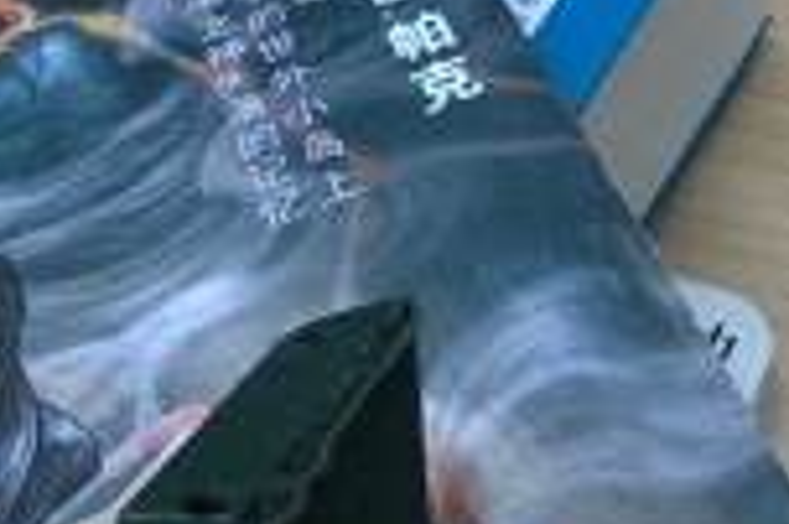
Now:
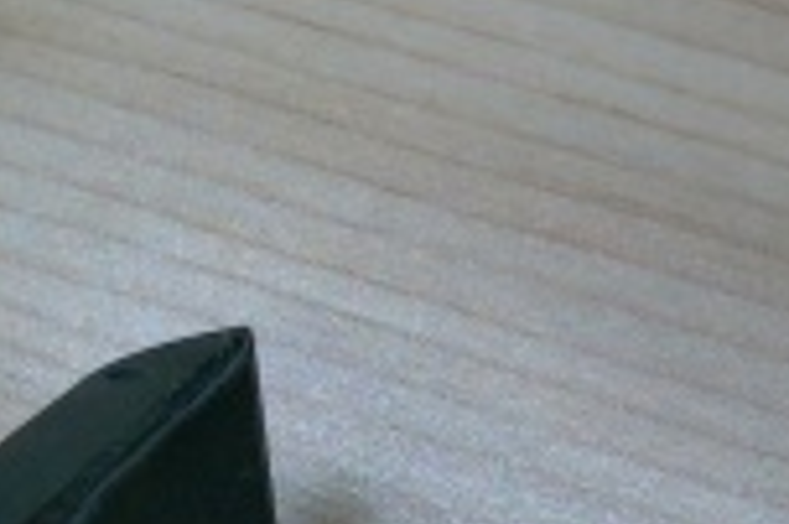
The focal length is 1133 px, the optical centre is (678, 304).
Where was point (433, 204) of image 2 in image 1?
out of view
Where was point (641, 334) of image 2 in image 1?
out of view
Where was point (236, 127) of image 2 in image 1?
out of view
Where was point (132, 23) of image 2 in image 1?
out of view
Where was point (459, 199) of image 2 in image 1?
out of view
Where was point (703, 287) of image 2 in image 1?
out of view
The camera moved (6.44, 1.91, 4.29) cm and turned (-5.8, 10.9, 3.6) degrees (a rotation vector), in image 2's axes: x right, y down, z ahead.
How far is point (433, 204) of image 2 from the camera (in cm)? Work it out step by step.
Match in image 1: out of view, so can't triangulate
Depth ~ 11.6 cm
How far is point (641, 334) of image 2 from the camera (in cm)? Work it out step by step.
Match in image 1: out of view, so can't triangulate
Depth ~ 10.9 cm
